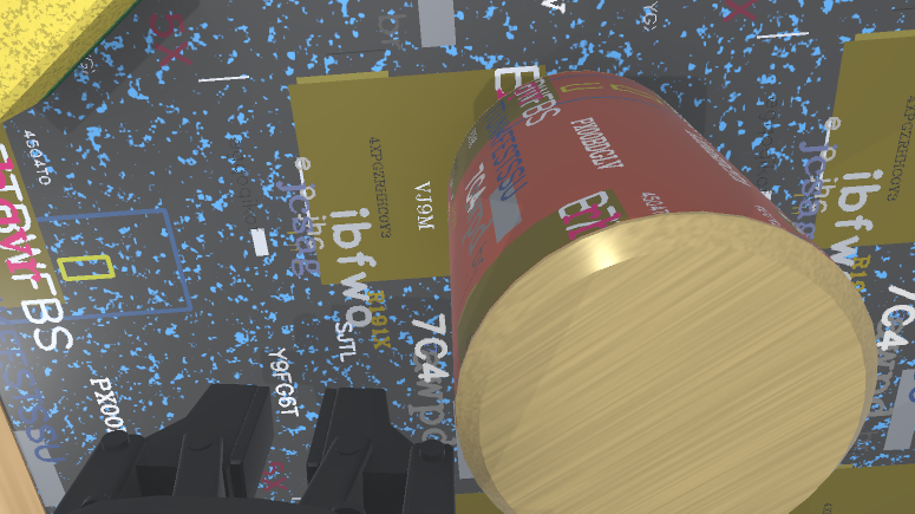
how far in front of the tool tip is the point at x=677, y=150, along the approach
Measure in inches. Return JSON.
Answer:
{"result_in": 0.6}
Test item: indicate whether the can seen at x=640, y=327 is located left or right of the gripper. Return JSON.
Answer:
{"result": "right"}
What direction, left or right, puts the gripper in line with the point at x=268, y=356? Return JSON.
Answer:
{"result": "left"}
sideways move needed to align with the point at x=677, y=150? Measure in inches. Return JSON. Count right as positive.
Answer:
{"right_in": 3.0}
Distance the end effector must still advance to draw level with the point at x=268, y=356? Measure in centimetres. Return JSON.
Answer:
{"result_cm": 8.5}
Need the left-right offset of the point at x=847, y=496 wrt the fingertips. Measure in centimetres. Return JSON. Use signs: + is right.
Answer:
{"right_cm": 18.0}
